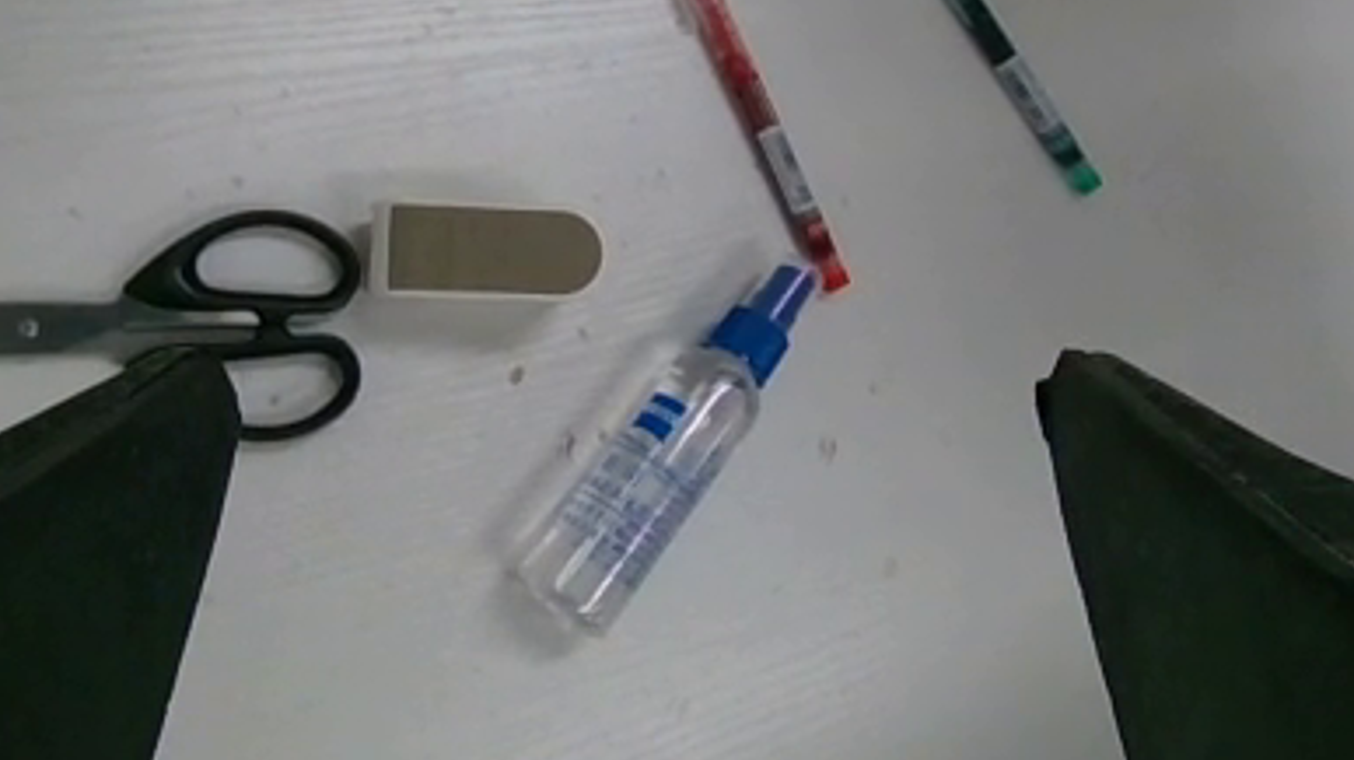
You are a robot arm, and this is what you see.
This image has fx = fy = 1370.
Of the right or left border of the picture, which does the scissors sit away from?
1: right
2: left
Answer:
1
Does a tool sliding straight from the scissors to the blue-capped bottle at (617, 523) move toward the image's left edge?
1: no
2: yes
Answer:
1
